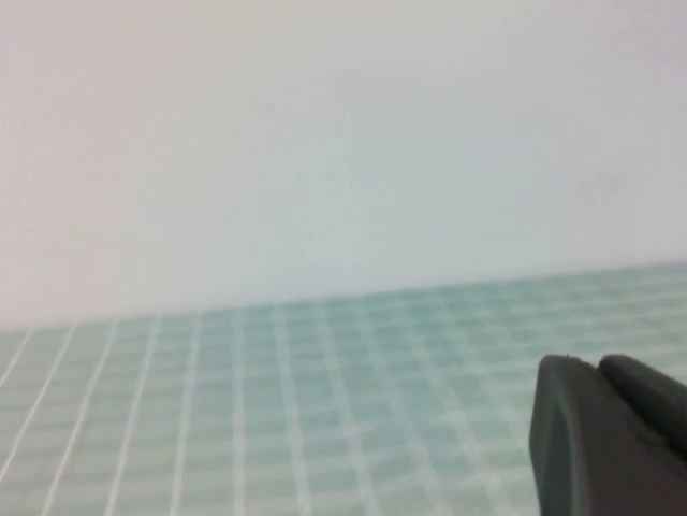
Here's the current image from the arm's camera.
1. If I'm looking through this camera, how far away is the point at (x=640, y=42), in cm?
63.5
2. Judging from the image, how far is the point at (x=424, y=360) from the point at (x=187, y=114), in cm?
31.3
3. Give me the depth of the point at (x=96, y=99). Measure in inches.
23.0
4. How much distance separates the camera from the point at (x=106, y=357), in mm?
621
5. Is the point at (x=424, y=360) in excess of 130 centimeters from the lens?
no
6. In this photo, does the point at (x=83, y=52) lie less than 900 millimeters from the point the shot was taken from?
yes
